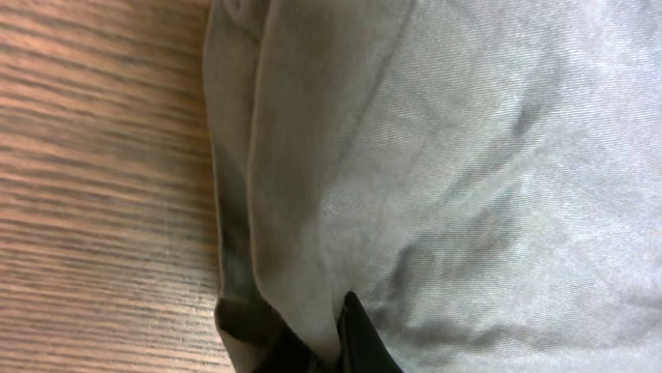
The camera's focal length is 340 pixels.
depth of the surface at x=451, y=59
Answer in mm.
About 76 millimetres from the camera.

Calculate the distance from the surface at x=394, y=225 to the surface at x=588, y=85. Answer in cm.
They're about 5.8 centimetres apart.

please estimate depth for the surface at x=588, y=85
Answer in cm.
It's roughly 8.1 centimetres from the lens.

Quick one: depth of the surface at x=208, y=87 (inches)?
About 2.9 inches from the camera.

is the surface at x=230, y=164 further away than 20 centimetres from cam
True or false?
False.

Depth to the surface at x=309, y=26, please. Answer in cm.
7.1 centimetres from the camera.

